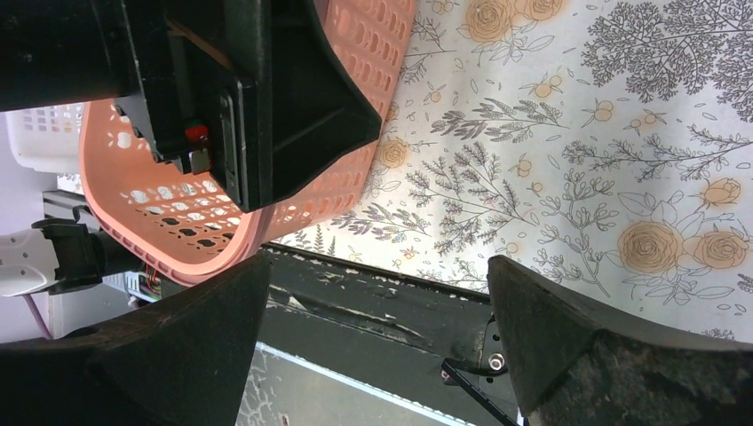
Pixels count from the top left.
How far is the basket at (163, 210) from my fingertips? -> ~24.8 cm
